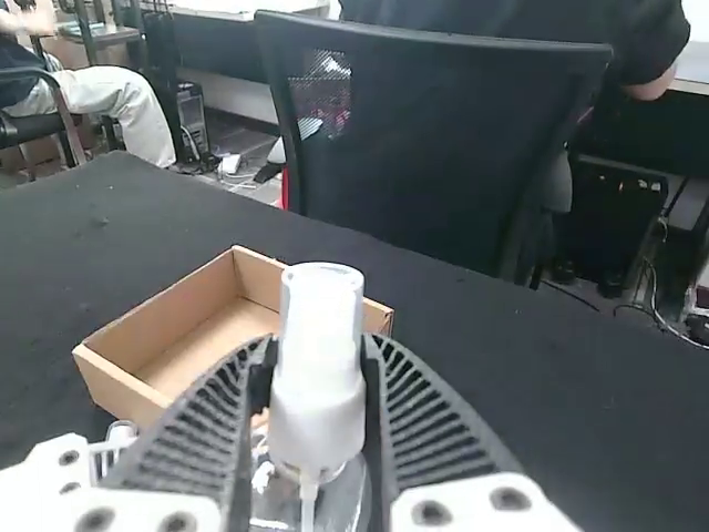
Check whether the point at [172, 238] lies at a greater depth than the point at [608, 326].
yep
Along the camera's optical axis, how much farther is the point at [238, 161] than the point at [72, 400] (mm)?
~1878 millimetres
If you measured from the camera, would the point at [347, 372] or the point at [234, 122] be closer?
the point at [347, 372]
Give the depth of the point at [164, 448] relative to the camera. Report lengths in mm.
~88 millimetres
If you stretched a string from the point at [238, 161] straight to the point at [72, 400], how long would it be (mm)?
~1992 millimetres
